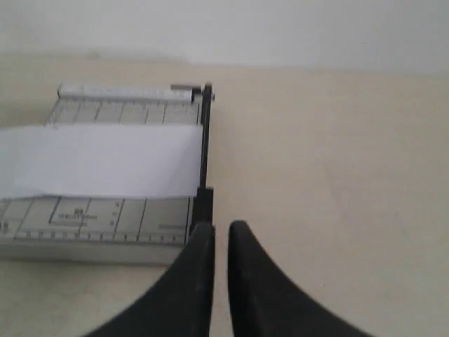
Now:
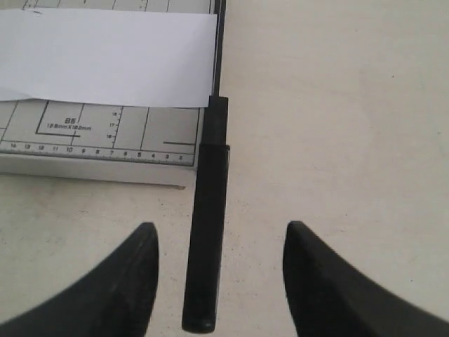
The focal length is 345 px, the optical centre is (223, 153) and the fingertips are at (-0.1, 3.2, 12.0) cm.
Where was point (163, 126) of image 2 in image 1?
[159, 213]
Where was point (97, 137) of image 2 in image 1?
[102, 224]
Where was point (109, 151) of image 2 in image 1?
[112, 235]
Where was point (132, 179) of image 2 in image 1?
[130, 260]
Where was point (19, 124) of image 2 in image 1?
[35, 216]
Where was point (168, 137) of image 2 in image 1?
[163, 222]
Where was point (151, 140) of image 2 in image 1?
[148, 224]
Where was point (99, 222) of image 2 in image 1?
[99, 301]
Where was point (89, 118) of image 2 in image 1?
[95, 209]
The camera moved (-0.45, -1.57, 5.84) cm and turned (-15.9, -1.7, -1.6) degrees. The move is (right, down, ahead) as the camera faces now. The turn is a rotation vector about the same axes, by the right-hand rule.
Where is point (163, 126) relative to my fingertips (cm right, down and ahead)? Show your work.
In image 1: (159, 213)
Lens distortion: small, but the parallax is too slight for a reliable depth
Depth ≈ 26.6 cm
Right of the camera = (x − centre x) × depth ÷ focal length = (163 − 223) × 26.6 ÷ 345 = -4.6 cm
Down from the camera = (y − centre y) × depth ÷ focal length = (126 − 153) × 26.6 ÷ 345 = -2.1 cm
Offset = (right, down, depth) − fingertips = (-4.6, -2.1, 26.6) − (-0.1, 3.2, 12.0) = (-4.5, -5.3, 14.6) cm
Would the fingertips close on that exact spot? no
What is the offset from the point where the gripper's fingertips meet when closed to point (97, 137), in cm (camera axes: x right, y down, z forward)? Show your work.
In image 1: (102, 224)
Lens distortion: small
With the camera's turn undone = (102, 224) rotated by (15.9, 1.7, 1.6) degrees = (115, 124)
Shift in x = 115 − 97 = 18 px
Pixels from centre = 115 − 223 = -108 px
Depth = (focal length × move right − pixels from centre × move ahead) ÷ shift = (345 × (-0.45) − (-108) × 5.84) ÷ 18 = (-155.25 − (-630.72)) ÷ 18 = 475.47 ÷ 18 = 26.4 cm
Right of the camera = (x − centre x) × depth ÷ focal length = (97 − 223) × 26.4 ÷ 345 = -9.6 cm
Down from the camera = (y − centre y) × depth ÷ focal length = (137 − 153) × 26.4 ÷ 345 = -1.2 cm
Offset = (right, down, depth) − fingertips = (-9.6, -1.2, 26.4) − (-0.1, 3.2, 12.0) = (-9.5, -4.4, 14.4) cm
Would the fingertips close on that exact spot? no
